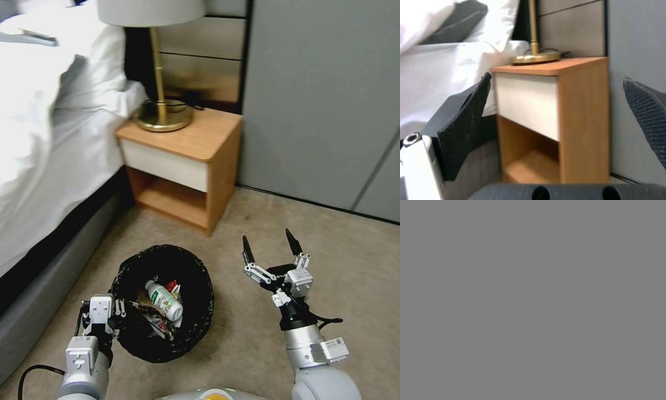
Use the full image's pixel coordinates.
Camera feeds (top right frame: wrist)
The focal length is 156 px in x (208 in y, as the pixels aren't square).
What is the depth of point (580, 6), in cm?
72.0
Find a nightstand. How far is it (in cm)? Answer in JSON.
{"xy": [558, 111], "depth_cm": 44.8}
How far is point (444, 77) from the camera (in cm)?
53.1
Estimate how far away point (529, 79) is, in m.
0.511
